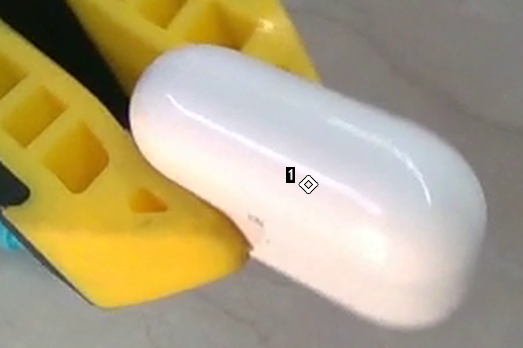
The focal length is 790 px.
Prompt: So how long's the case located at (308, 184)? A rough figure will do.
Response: 6 cm

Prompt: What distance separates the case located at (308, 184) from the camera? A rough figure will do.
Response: 11 cm

